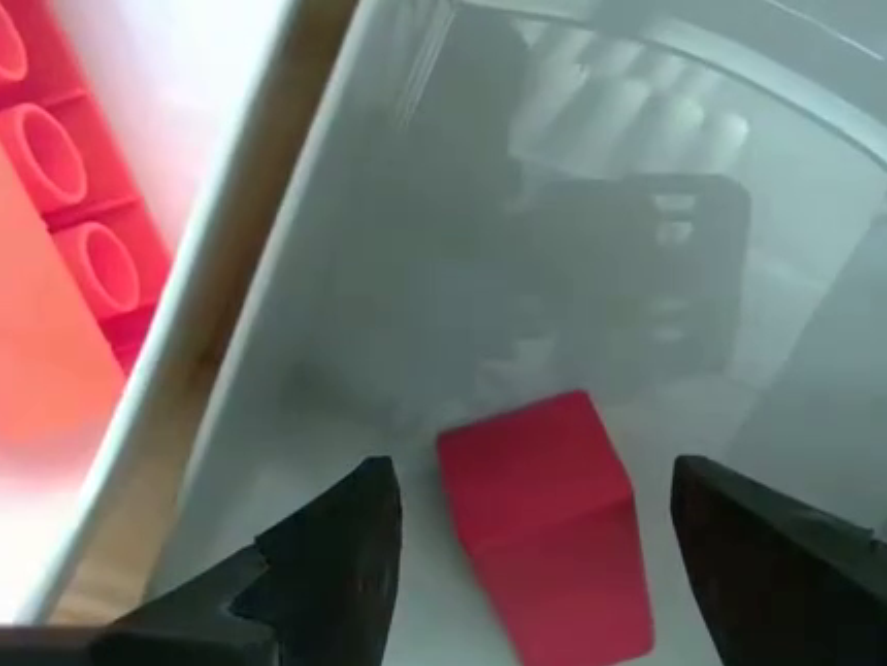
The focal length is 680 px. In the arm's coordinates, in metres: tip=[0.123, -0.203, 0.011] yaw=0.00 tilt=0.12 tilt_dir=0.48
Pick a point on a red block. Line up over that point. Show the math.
Red block: at (537, 483)
Where the gripper would land: (538, 458)
Gap right in the picture: about -0.001 m
Gap up in the picture: about -0.004 m
Picture right, in the arm's axes = (cos(yaw), sin(yaw)) = (cos(0.00), sin(0.00)) = (1.000, 0.000)
Picture up, in the arm's axes = (-sin(yaw), cos(yaw)) = (0.000, 1.000)
Move = gap right * picture right + gap up * picture up = -0.001 * (1.000, 0.000) + (-0.004) * (0.000, 1.000) = (-0.001, -0.004) m
New position = tip + move = (0.123, -0.203) + (-0.001, -0.004) = (0.122, -0.207) m
Length of the move = sqrt((-0.001)^2 + (-0.004)^2) = 0.004 m
Lined up before moving (within 0.02 m)? 0.004 < 0.02, so yes
